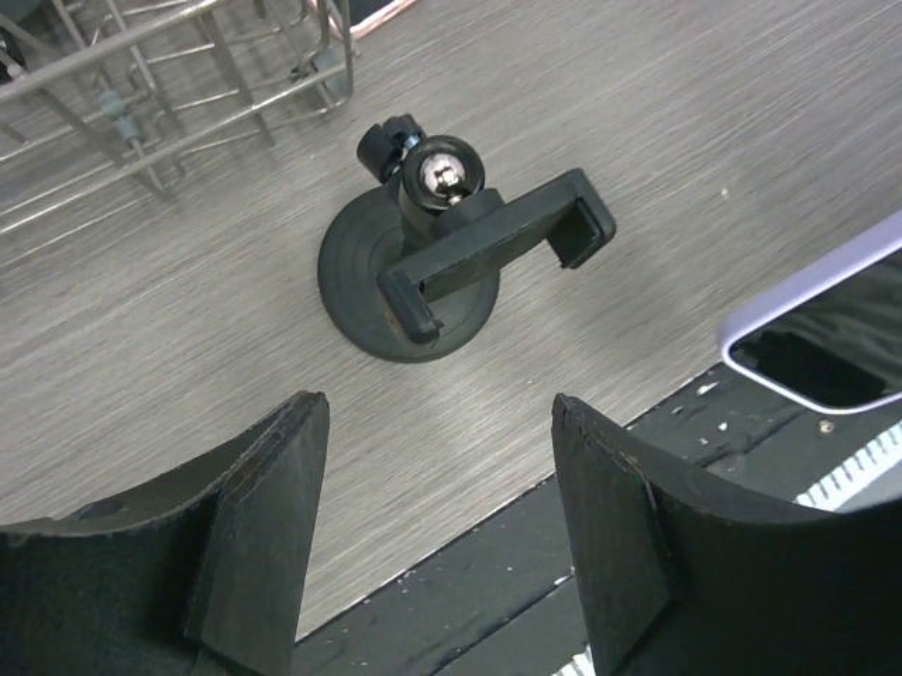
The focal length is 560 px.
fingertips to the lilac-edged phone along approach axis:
41 millimetres
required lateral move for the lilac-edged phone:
right
